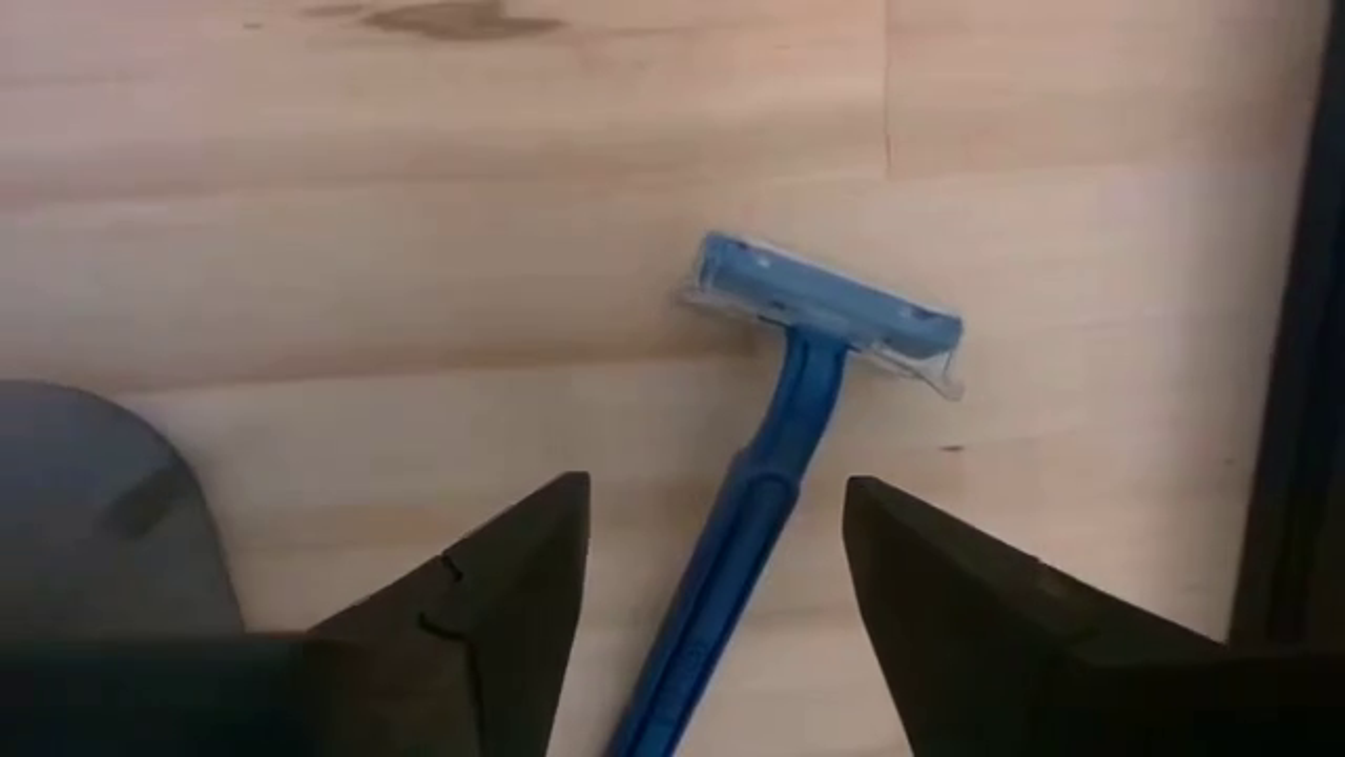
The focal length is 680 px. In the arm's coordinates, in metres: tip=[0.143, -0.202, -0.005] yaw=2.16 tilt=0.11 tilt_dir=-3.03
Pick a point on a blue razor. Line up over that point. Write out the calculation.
Blue razor: at (789, 455)
Going straight down, the gripper lands at: (731, 498)
Gap right in the image ≈ 0.008 m
Gap up in the image ≈ 0.009 m
Image right, in the arm's axes = (cos(yaw), sin(yaw)) = (cos(2.16), sin(2.16)) = (-0.556, 0.831)
Image up, in the arm's axes = (-sin(yaw), cos(yaw)) = (-0.831, -0.556)
Move = gap right × image right + gap up × image up = 0.008 × (-0.556, 0.831) + 0.009 × (-0.831, -0.556) = (-0.012, 0.002) m
Goal = tip + move = (0.143, -0.202) + (-0.012, 0.002) = (0.131, -0.200) m
Length of the move = √((-0.012)² + 0.002²) = 0.012 m
Lined up already (within 0.02 m)? 0.012 < 0.02, so yes
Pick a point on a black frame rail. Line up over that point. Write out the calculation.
Black frame rail: at (1293, 316)
Going straight down, the gripper lands at: (731, 498)
Gap right in the image ≈ 0.095 m
Gap up in the image ≈ 0.028 m
Image right, in the arm's axes = (cos(yaw), sin(yaw)) = (cos(2.16), sin(2.16)) = (-0.556, 0.831)
Image up, in the arm's axes = (-sin(yaw), cos(yaw)) = (-0.831, -0.556)
Move = gap right × image right + gap up × image up = 0.095 × (-0.556, 0.831) + 0.028 × (-0.831, -0.556) = (-0.076, 0.063) m
Goal = tip + move = (0.143, -0.202) + (-0.076, 0.063) = (0.067, -0.139) m
Length of the move = √((-0.076)² + 0.063²) = 0.099 m
Lined up already (within 0.02 m)? 0.099 ≥ 0.02, so no
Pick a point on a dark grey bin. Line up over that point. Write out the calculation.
Dark grey bin: at (87, 505)
Going straight down, the gripper lands at: (731, 498)
Gap right in the image ≈ -0.090 m
Gap up in the image ≈ 0.006 m
Image right, in the arm's axes = (cos(yaw), sin(yaw)) = (cos(2.16), sin(2.16)) = (-0.556, 0.831)
Image up, in the arm's axes = (-sin(yaw), cos(yaw)) = (-0.831, -0.556)
Move = gap right × image right + gap up × image up = -0.090 × (-0.556, 0.831) + 0.006 × (-0.831, -0.556) = (0.045, -0.078) m
Goal = tip + move = (0.143, -0.202) + (0.045, -0.078) = (0.188, -0.280) m
Length of the move = √(0.045² + (-0.078)²) = 0.090 m
Lined up already (within 0.02 m)? 0.090 ≥ 0.02, so no
